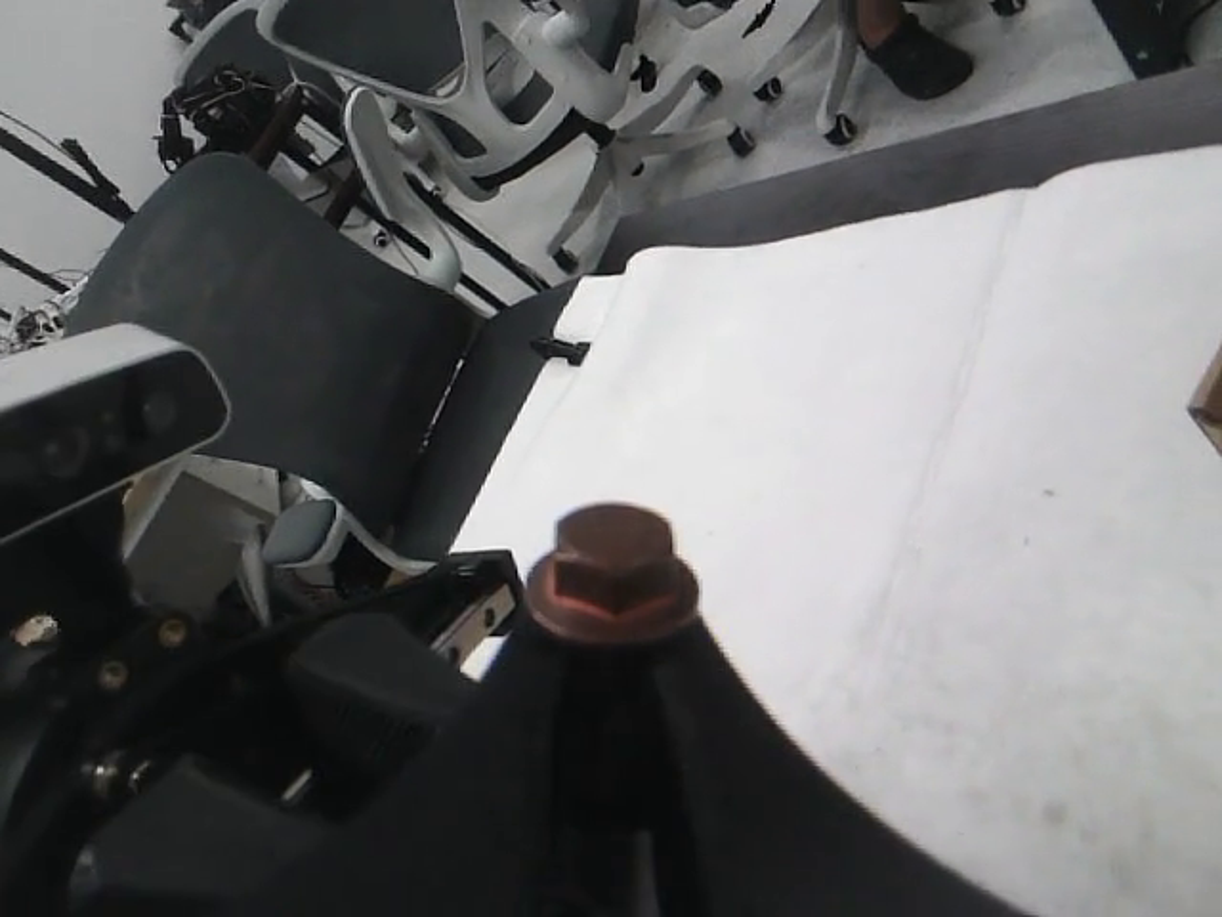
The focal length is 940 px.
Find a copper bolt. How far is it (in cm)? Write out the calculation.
Pixel: (613, 583)
Edge pixels: (531, 574), (692, 574)
Size in pixels = 692 - 531 = 161 px
Real size ~ 1.8 cm
Depth = focal length * real size / size in pixels = 940 * 1.8 / 161 = 10.5 cm
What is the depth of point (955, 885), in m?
0.065
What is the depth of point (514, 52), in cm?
202.6
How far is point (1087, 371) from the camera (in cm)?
42.8
